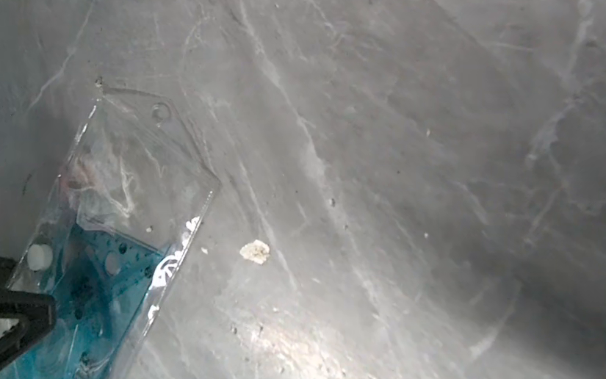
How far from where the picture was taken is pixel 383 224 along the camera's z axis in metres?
0.177

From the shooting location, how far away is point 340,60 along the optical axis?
0.186 metres

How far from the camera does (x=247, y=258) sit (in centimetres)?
20.0

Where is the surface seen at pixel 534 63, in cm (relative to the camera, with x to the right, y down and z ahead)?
(7.2, -3.7, 15.8)

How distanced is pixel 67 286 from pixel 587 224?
228 millimetres

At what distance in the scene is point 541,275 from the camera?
0.155 m

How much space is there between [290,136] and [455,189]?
2.53 inches

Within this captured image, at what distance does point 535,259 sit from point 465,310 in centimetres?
2.6

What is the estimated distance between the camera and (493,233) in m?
0.161

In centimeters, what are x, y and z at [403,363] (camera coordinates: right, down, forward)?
(3.4, 5.5, 17.2)

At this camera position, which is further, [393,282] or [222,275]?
[222,275]

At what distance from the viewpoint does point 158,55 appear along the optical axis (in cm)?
22.6

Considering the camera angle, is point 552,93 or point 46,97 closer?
point 552,93

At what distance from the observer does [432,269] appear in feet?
0.555

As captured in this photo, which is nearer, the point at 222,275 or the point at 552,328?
the point at 552,328

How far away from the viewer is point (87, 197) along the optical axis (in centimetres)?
24.3

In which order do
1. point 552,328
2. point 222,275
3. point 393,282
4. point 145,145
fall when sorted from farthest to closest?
point 145,145 → point 222,275 → point 393,282 → point 552,328

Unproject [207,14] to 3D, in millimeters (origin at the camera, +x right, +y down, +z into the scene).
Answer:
(-42, -73, 214)

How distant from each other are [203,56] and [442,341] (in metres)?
0.144

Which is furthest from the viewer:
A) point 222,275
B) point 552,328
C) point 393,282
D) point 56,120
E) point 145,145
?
point 56,120

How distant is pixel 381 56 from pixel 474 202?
5.8 centimetres

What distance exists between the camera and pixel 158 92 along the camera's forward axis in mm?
225

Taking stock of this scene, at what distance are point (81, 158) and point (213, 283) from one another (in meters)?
0.100
